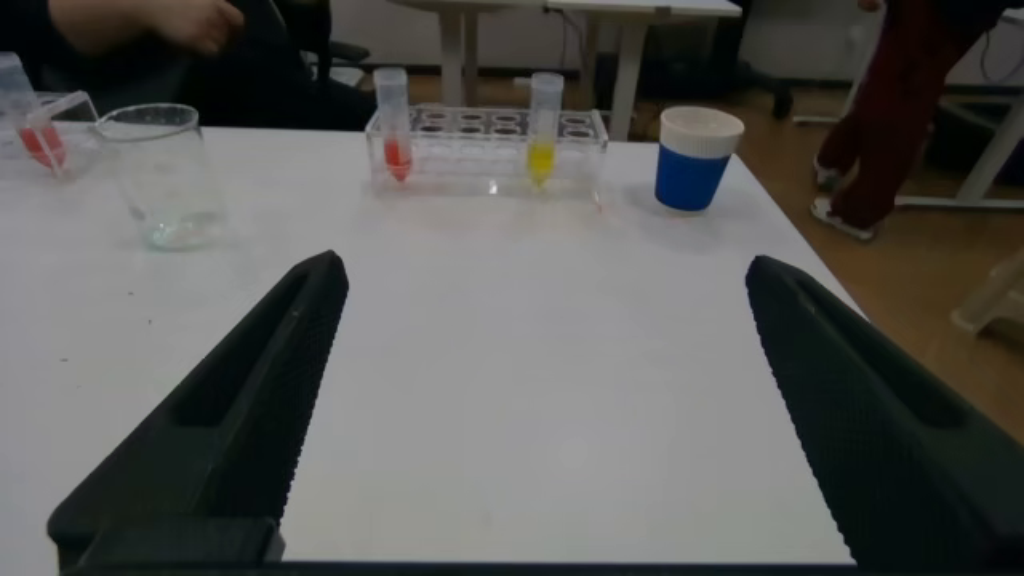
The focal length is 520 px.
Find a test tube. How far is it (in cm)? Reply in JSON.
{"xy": [389, 77], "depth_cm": 48.9}
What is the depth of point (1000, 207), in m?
2.095
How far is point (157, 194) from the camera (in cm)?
43.6
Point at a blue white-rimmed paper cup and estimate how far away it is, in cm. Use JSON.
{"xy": [701, 130], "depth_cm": 52.7}
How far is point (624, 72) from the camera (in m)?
1.743
